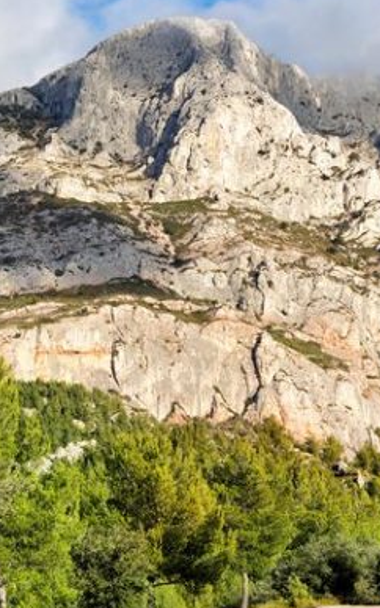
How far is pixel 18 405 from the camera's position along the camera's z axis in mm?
38032

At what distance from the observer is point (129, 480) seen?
53.9 m

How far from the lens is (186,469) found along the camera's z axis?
2344 inches

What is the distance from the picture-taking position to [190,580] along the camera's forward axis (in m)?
54.2

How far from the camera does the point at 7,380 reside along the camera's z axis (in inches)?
1559

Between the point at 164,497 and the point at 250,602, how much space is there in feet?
86.3

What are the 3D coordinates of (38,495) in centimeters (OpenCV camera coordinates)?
(-584, 745, 3503)

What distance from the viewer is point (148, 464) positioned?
178 feet

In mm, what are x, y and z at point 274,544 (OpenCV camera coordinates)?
(6538, 18920, 71896)

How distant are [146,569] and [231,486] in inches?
1339

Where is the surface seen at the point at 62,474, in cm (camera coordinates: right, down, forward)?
(-541, 724, 3851)

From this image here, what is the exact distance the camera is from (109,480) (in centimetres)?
5568

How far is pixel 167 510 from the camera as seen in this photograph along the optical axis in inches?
2068

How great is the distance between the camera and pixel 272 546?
235 ft

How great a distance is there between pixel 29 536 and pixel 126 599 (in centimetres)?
1026
